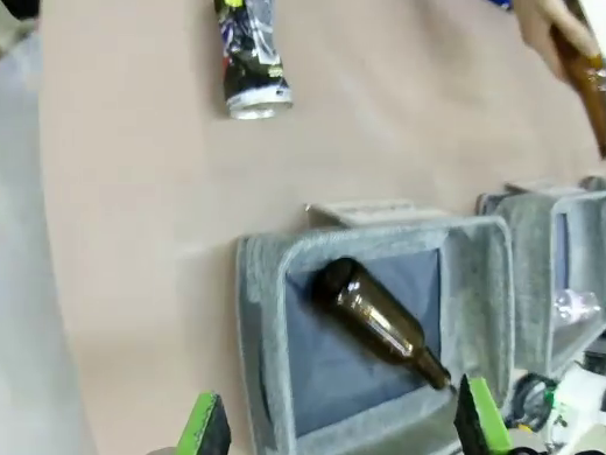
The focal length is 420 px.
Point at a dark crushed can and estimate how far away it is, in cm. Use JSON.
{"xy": [248, 55], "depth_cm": 30.5}
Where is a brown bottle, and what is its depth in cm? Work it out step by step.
Pixel: (379, 324)
Edge pixels: (368, 347), (401, 305)
Size in the image = √((401 − 368)² + (347 − 305)²) = 53 px
Physical size ≈ 4.9 cm
Depth = focal length × physical size ÷ size in the image = 420 × 4.9 ÷ 53 = 38.8 cm
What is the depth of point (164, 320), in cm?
33.8
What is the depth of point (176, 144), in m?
0.33
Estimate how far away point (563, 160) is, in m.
0.60
